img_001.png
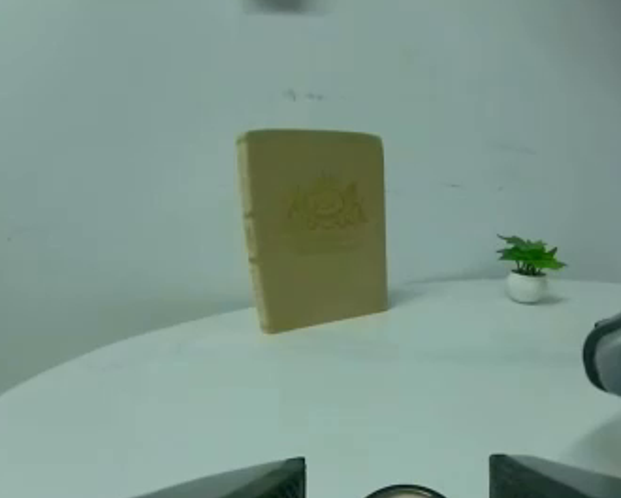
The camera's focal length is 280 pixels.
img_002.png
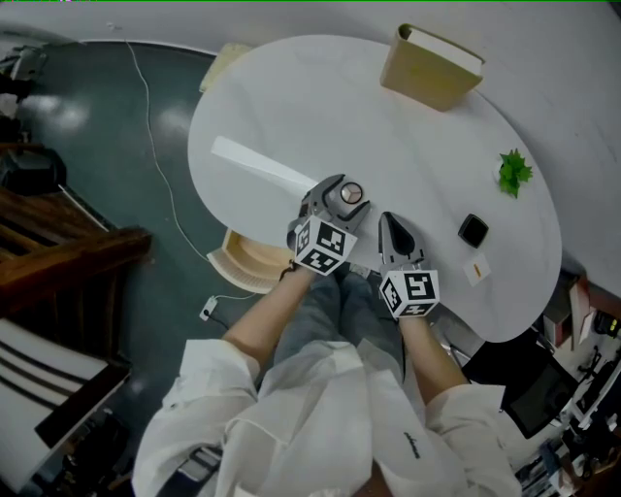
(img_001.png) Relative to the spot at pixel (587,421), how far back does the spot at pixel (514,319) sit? 0.182 m
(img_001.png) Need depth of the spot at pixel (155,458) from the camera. 0.160 m
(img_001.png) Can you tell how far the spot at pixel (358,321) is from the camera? 0.342 m
